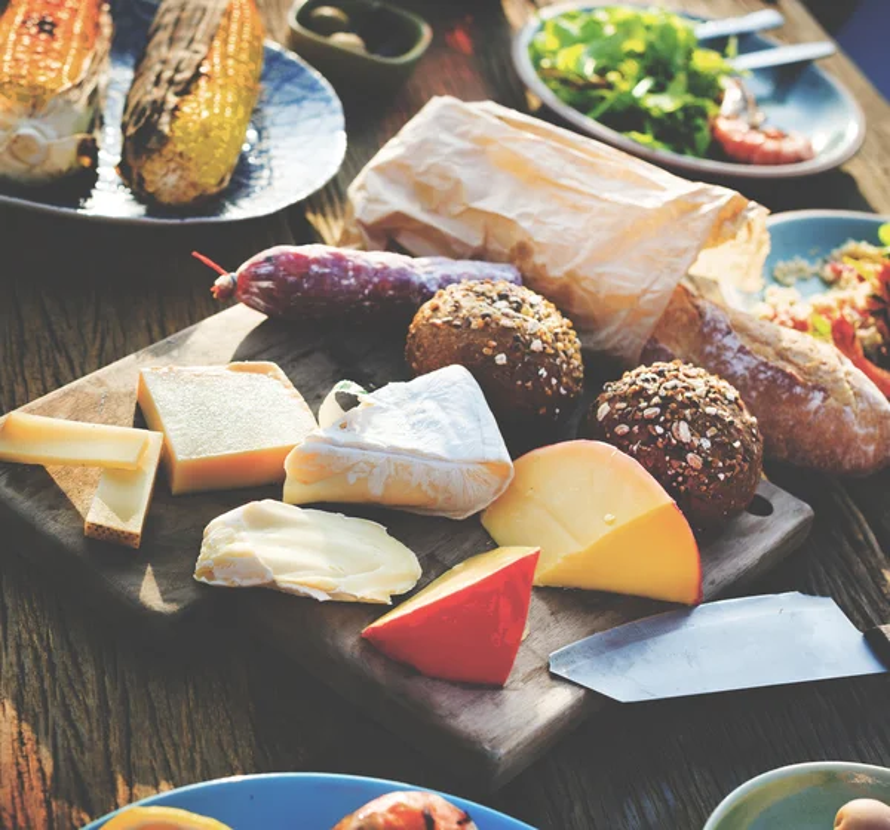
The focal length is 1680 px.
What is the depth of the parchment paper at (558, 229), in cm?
84.7
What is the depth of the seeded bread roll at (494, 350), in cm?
74.8
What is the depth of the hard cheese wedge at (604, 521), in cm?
69.1
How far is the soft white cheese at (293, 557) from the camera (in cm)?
65.7
